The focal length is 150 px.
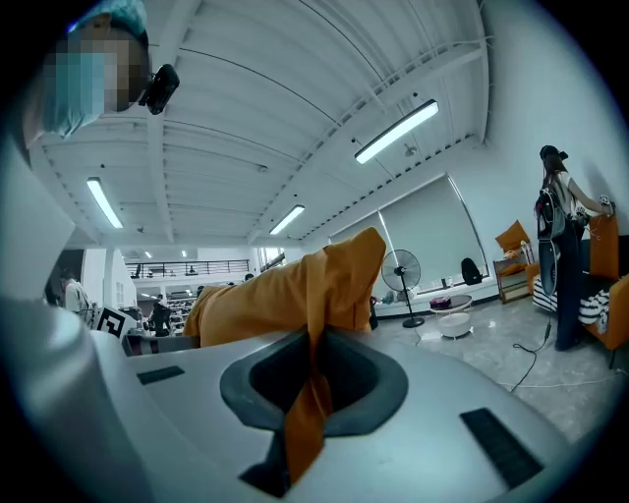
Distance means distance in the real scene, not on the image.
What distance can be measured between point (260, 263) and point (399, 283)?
5.490 m

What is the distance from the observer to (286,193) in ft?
8.101

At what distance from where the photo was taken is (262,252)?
246.32 inches

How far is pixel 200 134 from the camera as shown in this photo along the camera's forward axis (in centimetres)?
111.5

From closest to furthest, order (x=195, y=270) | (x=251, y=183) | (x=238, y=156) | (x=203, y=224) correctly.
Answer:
(x=238, y=156)
(x=251, y=183)
(x=203, y=224)
(x=195, y=270)

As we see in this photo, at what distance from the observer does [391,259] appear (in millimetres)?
2822

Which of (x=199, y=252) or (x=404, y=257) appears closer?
(x=404, y=257)

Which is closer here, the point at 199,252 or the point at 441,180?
the point at 441,180

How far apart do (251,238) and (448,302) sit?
13.707ft

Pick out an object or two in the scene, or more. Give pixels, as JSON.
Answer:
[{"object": "pillow", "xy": [296, 296]}]

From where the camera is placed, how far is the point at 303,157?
6.312 feet

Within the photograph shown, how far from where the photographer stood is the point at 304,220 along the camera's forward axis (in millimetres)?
3910

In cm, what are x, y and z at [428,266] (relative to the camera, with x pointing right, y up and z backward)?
(232.2, -29.3, -267.6)

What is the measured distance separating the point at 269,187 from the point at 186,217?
185.2 cm

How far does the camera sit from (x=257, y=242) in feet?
13.318

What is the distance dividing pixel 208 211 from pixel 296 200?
1780mm

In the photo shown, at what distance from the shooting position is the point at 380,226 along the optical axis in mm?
3427

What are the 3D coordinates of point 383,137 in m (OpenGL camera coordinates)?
(0.761, 1.328, -1.355)
